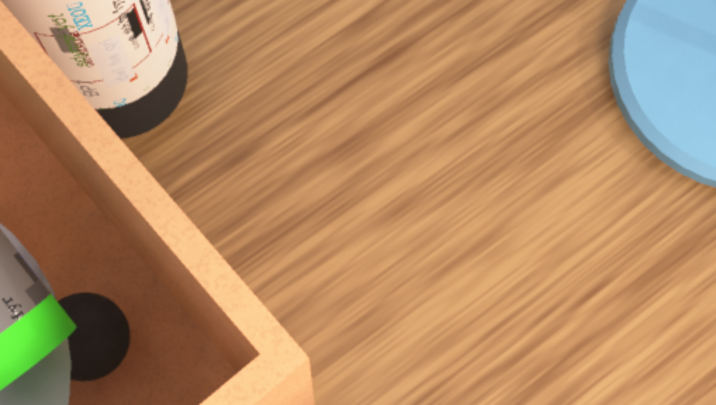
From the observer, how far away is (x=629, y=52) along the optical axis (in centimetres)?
56.4

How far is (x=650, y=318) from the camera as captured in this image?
1.759 feet

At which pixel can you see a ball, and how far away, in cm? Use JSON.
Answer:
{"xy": [94, 335], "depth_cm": 48.3}

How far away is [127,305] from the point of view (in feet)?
1.735

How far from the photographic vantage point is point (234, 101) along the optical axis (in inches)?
22.41

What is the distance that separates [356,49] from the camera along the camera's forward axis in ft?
1.906

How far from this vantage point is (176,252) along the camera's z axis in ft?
1.029

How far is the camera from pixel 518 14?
1.936 feet
